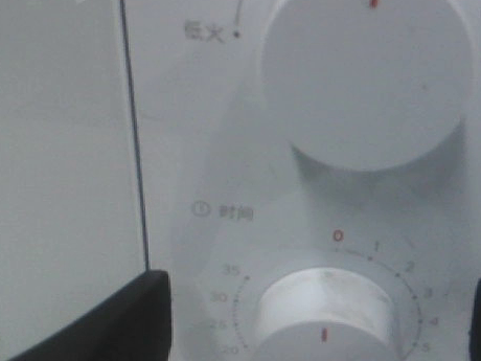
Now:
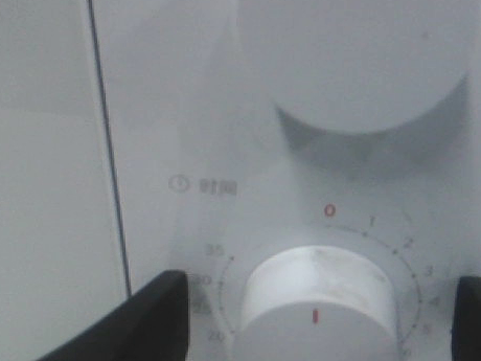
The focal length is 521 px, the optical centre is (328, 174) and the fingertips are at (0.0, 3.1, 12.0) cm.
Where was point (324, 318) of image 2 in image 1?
[332, 337]
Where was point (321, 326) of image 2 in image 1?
[329, 344]
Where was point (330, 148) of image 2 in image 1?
[340, 181]
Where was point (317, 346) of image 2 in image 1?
out of view
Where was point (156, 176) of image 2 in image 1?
[181, 201]
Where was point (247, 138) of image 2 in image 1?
[264, 170]
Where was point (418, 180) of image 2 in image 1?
[420, 210]
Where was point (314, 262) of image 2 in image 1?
[323, 283]
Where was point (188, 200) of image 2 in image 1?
[209, 223]
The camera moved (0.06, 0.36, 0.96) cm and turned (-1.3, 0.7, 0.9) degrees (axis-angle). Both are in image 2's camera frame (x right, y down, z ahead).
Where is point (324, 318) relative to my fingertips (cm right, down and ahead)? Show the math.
Match in image 1: (332, 337)
Lens distortion: small
Without the rotation = (332, 337) rotated by (1.3, -0.7, -0.9) degrees = (328, 324)
Shift in y = 324 - 318 = 6 px, too small to triangulate
Depth ≈ 10.5 cm
Right of the camera = (x - centre x) × depth / focal length = (324 - 328) × 10.5 / 521 = -0.1 cm
Down from the camera = (y - centre y) × depth / focal length = (318 - 174) × 10.5 / 521 = 2.9 cm
Offset = (right, down, depth) - fingertips = (-0.1, 2.9, 10.5) - (0.0, 3.1, 12.0) = (-0.1, -0.2, -1.5) cm
Would the fingertips close on that exact spot? yes
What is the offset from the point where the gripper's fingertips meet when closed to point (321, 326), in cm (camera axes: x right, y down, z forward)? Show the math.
Match in image 1: (329, 344)
Lens distortion: small
Without the rotation = (329, 344) rotated by (1.3, -0.7, -0.9) degrees = (325, 331)
Shift in y = 331 - 326 = 5 px, too small to triangulate
Depth ≈ 10.6 cm
Right of the camera = (x - centre x) × depth / focal length = (321 - 328) × 10.6 / 521 = -0.1 cm
Down from the camera = (y - centre y) × depth / focal length = (326 - 174) × 10.6 / 521 = 3.1 cm
Offset = (right, down, depth) - fingertips = (-0.1, 3.1, 10.6) - (0.0, 3.1, 12.0) = (-0.1, 0.0, -1.4) cm
Would the fingertips close on that exact spot? yes
